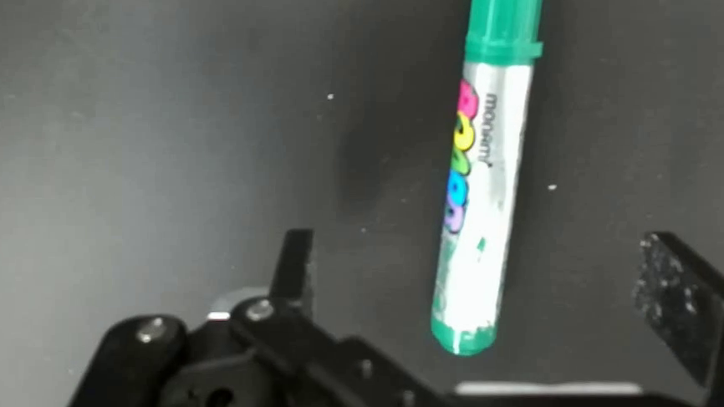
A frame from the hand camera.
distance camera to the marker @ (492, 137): 15.1 centimeters
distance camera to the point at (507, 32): 14.1 centimeters
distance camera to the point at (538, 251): 18.7 centimeters
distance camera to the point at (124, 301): 18.7 centimeters
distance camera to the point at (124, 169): 16.9 centimeters
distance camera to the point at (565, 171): 17.6 centimeters
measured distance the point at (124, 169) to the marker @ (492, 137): 9.9 centimeters
